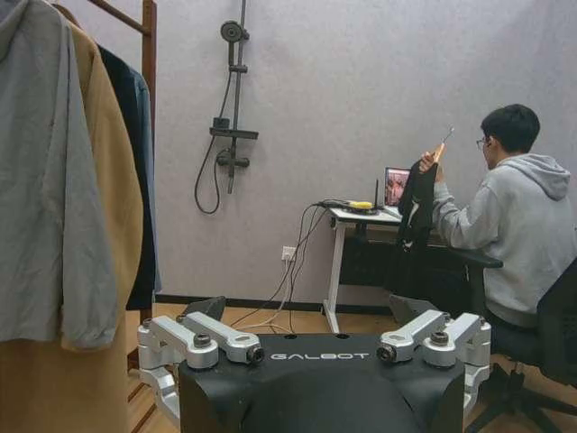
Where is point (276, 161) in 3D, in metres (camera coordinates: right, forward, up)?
(-0.087, 2.193, 0.372)

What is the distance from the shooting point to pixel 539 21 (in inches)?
84.58

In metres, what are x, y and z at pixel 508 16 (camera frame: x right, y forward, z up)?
(1.319, 2.133, 1.239)

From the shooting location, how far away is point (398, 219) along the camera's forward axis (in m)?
1.80

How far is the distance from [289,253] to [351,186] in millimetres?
582

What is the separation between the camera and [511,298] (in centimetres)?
128.6

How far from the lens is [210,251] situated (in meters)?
2.26

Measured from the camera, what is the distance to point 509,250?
1277 millimetres

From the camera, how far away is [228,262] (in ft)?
7.50

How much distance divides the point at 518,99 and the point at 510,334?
160.8 centimetres

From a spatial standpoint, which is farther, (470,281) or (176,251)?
(176,251)

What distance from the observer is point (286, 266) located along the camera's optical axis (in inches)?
91.31

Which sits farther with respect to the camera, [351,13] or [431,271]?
[351,13]

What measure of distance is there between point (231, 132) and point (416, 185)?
1085 millimetres

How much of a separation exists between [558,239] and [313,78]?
1502mm

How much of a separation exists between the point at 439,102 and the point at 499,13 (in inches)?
24.14

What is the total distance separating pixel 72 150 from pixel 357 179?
1.80 meters

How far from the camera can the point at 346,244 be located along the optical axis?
2.11m

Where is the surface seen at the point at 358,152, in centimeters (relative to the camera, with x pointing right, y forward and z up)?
(42.3, 221.9, 43.3)

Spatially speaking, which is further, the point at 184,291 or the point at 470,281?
the point at 184,291

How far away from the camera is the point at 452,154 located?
2265 mm
